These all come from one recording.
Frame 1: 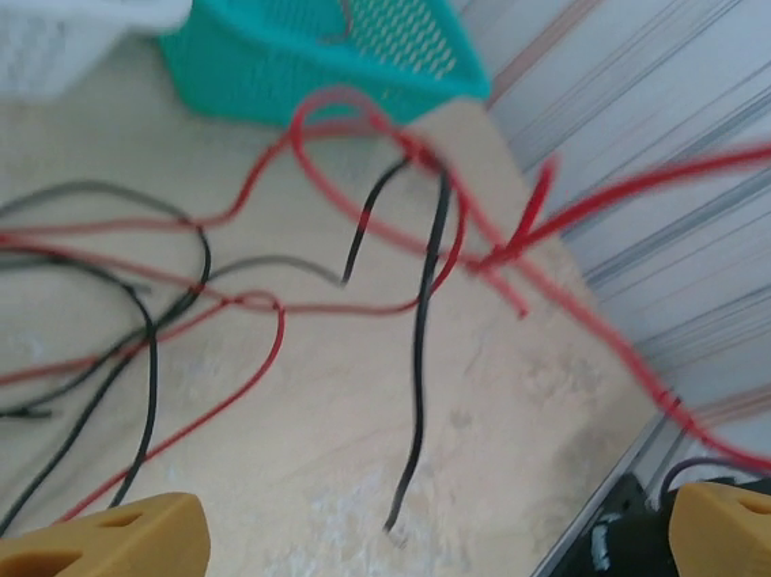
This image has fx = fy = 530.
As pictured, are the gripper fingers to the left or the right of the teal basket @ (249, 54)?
right
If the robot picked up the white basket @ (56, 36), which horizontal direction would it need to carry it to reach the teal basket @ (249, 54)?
right
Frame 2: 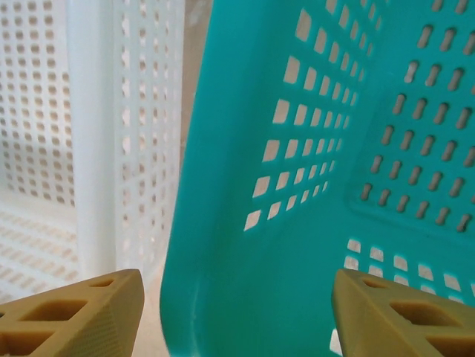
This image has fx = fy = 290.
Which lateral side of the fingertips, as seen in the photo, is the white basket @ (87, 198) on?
left
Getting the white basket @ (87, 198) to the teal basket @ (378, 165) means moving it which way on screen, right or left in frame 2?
right
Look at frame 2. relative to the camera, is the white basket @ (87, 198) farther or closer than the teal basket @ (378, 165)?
closer
